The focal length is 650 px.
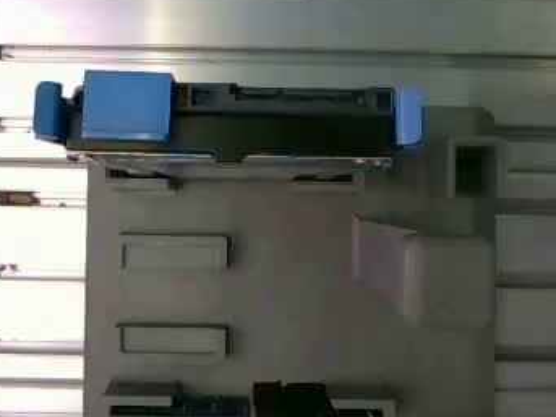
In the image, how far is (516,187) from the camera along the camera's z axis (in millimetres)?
357

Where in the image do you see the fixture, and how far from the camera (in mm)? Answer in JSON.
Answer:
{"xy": [281, 289], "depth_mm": 343}

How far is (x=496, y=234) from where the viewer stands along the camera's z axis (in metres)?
0.357

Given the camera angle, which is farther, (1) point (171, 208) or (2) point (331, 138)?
(1) point (171, 208)

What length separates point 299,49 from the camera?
349 millimetres

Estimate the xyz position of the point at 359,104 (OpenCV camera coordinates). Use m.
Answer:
(0.025, -0.032, 0.196)

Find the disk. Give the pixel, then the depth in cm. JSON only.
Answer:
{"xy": [234, 117], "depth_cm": 19.3}

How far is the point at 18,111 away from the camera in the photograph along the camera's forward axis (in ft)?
1.121

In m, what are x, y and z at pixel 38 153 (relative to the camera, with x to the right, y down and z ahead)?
(-0.131, -0.030, 0.343)

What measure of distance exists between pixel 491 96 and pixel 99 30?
0.218 m

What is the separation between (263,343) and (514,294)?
0.139 m

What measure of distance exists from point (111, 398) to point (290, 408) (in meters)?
0.201

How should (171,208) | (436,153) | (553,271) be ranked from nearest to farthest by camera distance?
(436,153) → (171,208) → (553,271)

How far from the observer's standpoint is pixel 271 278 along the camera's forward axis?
0.343 metres

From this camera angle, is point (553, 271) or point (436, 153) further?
point (553, 271)

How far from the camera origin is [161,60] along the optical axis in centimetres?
34.6

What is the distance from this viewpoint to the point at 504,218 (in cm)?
35.8

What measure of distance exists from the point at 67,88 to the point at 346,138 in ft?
0.672

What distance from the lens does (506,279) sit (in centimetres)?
35.9
